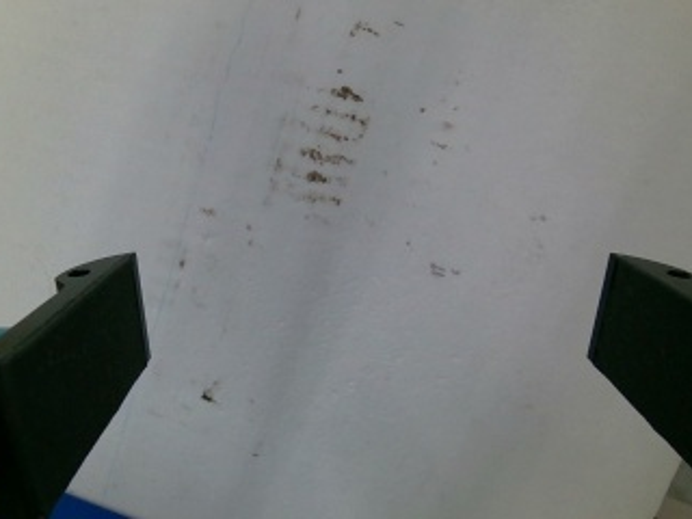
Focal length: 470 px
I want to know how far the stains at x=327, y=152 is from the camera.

24.6 centimetres from the camera.

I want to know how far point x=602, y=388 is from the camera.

25.9 centimetres from the camera.

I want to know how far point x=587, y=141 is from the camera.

24.6 centimetres from the camera.

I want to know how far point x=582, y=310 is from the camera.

25.5 centimetres from the camera.

